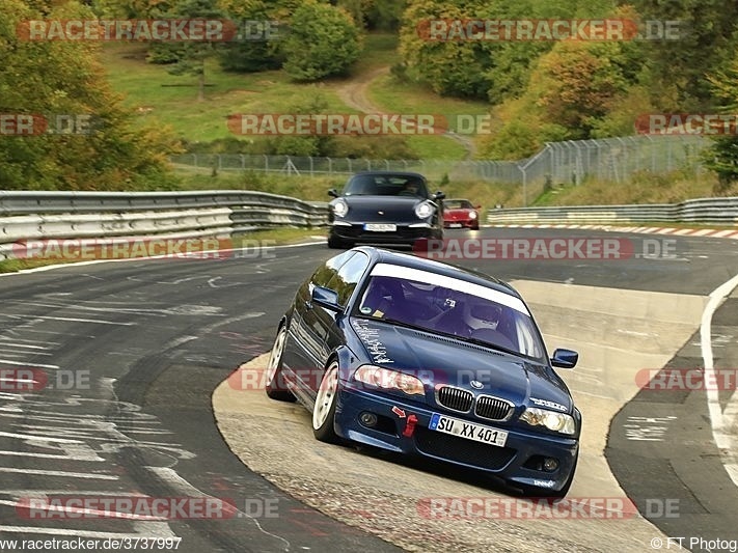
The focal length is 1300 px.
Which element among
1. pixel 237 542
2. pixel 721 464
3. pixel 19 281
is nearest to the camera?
pixel 237 542

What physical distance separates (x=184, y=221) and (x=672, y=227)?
19.2 metres

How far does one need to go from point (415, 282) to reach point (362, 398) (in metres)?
1.79

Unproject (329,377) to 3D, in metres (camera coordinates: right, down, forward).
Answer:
(-0.28, 0.71, 9.20)

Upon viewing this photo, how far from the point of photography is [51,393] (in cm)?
974

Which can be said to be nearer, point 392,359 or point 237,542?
point 237,542

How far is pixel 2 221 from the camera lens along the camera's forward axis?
18.6 m

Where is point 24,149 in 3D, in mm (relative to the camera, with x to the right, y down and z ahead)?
(-9688, -3560, 36599)

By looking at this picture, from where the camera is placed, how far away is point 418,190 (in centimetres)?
2351

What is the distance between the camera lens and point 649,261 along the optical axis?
2572cm

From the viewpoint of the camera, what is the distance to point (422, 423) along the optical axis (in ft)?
28.5

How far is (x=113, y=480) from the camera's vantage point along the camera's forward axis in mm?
7152

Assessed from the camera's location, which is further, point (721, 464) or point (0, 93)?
point (0, 93)

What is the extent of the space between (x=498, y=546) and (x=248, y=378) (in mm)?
5330

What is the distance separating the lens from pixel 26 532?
5975 mm

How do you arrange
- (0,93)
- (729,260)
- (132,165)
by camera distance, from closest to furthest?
(729,260) < (0,93) < (132,165)

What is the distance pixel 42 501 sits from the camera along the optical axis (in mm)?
6561

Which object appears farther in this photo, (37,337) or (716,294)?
(716,294)

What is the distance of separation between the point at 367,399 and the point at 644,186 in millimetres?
49938

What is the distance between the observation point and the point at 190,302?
1649 cm

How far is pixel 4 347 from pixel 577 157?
56027 millimetres

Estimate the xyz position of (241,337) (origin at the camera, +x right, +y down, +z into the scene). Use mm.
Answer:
(-1412, 677, 14414)

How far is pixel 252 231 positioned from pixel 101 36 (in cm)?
1549
